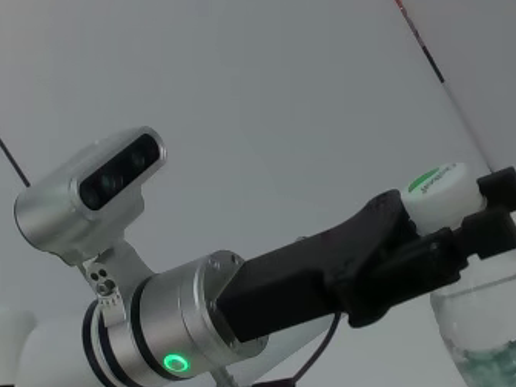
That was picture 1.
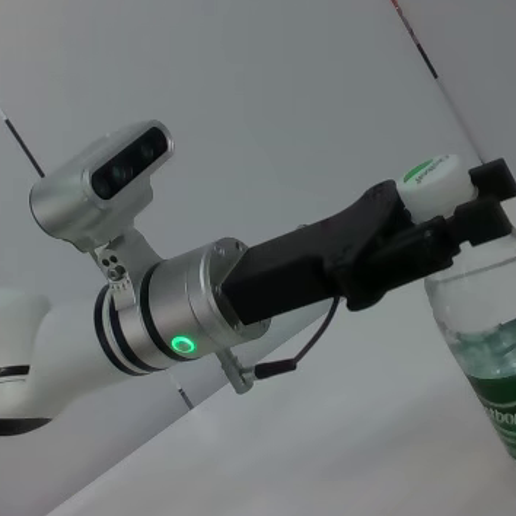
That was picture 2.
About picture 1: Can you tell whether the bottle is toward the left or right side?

Right

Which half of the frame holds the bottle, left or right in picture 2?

Right

